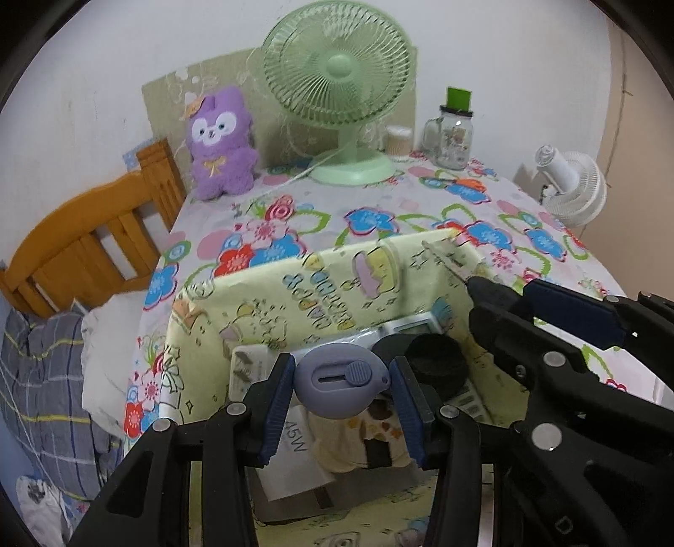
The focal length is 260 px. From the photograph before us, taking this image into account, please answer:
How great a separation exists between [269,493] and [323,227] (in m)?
0.302

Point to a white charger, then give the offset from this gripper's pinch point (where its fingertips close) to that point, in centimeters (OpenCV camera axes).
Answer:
[291,459], offset (-2.8, 6.4, -0.1)

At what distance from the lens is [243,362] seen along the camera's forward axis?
0.158 m

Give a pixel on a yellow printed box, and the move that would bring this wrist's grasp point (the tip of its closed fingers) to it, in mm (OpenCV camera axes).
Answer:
(337,278), offset (-1, -45, 32)

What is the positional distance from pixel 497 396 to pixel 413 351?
0.223 feet

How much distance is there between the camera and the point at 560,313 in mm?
84

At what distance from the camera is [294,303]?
16.5cm

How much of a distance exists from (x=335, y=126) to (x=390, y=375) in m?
0.363

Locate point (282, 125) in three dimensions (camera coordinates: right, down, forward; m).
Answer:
(-0.121, -0.354, 0.450)

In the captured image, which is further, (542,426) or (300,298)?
(300,298)

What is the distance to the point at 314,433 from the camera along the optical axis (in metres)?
0.139

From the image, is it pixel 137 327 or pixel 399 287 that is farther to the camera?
pixel 137 327

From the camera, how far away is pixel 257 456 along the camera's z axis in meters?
0.063

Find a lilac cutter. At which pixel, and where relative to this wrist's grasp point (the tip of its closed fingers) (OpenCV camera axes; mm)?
[337, 381], offset (-1, 5, -19)

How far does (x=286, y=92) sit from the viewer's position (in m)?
0.275

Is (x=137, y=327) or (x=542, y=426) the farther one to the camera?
(x=137, y=327)

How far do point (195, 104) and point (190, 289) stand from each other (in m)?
0.449

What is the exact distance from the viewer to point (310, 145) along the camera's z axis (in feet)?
1.645

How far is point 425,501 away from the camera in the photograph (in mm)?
118

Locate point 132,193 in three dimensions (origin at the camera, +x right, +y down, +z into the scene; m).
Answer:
(-0.450, -0.218, 0.398)
